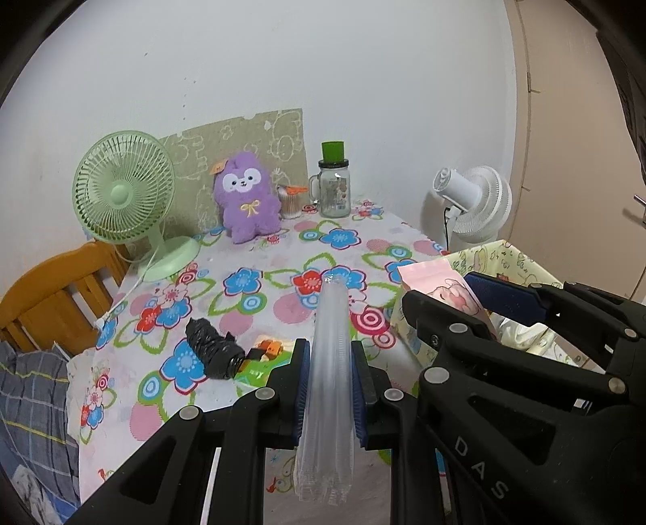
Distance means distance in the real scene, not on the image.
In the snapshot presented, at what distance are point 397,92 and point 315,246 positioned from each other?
0.57 meters

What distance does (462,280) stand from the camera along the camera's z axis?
0.437 feet

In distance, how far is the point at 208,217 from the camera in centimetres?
60.4

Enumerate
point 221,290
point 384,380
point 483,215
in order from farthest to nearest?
point 483,215 > point 221,290 > point 384,380

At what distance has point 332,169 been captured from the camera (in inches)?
20.66

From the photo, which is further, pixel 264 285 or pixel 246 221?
pixel 246 221

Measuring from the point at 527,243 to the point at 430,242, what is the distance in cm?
92.7

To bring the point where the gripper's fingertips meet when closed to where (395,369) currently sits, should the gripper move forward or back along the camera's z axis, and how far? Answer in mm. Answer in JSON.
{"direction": "forward", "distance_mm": 137}

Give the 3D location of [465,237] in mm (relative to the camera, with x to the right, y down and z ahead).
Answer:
(478, -152, 744)

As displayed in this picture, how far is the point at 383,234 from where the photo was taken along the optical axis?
51.8 centimetres

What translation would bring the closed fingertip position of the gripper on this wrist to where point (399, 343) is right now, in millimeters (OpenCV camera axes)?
(93, 41, 166)

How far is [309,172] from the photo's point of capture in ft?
2.13

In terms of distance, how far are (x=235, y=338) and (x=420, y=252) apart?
36.4cm

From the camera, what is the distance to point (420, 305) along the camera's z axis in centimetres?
11.0

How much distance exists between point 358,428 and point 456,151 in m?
1.02

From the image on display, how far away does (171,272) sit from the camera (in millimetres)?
459

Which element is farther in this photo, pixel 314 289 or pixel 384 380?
pixel 314 289

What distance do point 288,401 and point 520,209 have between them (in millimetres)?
1365

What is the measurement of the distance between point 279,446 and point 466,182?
84.4 cm

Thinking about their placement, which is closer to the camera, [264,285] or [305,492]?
[305,492]

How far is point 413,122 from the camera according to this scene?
0.65 meters

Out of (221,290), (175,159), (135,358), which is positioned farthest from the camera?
(175,159)

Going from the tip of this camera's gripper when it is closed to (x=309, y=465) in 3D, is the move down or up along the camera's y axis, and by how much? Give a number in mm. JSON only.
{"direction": "down", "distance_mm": 27}

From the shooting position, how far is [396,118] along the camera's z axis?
631 mm

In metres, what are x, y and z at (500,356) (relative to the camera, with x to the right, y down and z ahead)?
(0.051, 0.022, 0.057)

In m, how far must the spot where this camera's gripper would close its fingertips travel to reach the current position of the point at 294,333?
0.20

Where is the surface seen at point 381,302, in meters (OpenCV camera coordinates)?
(0.082, 0.029, 0.356)
